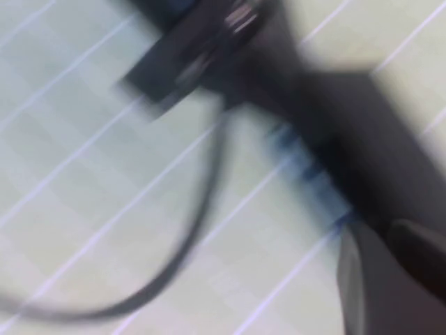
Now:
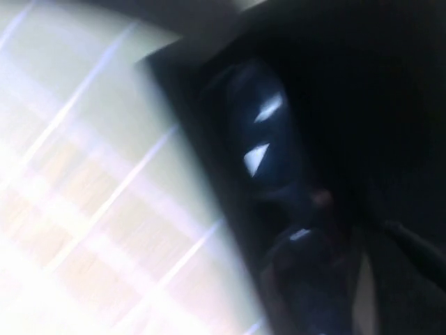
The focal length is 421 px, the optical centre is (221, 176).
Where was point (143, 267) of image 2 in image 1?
[246, 285]
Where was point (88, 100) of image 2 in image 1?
[209, 143]
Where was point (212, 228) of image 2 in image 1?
[309, 252]
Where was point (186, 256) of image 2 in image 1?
[286, 276]
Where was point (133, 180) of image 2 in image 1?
[242, 208]
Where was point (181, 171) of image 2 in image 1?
[284, 203]
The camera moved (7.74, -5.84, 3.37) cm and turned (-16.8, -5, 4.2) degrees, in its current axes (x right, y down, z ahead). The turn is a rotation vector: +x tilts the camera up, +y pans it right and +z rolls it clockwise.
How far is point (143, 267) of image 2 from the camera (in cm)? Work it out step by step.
Same point in image 1: (246, 285)
Lens distortion: small
With the camera's turn undone = (246, 285) rotated by (16.8, 5, -4.2) degrees = (285, 156)
Parallax in x = 285 - 143 = 142 px
Pixels from centre = 285 - 221 = 64 px
Depth = (focal length * move right - pixels from centre * move ahead) / parallax = (421 * 7.74 - 64 * 3.37) / 142 = (3258.54 - 215.68) / 142 = 3042.86 / 142 = 21.4 cm
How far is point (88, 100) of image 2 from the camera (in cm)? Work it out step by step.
Same point in image 1: (209, 143)
Lens distortion: small
With the camera's turn undone = (209, 143) rotated by (16.8, 5, -4.2) degrees = (239, 12)
Parallax in x = 239 - 88 = 151 px
Pixels from centre = 239 - 221 = 18 px
Depth = (focal length * move right - pixels from centre * move ahead) / parallax = (421 * 7.74 - 18 * 3.37) / 151 = (3258.54 - 60.66) / 151 = 3197.88 / 151 = 21.2 cm
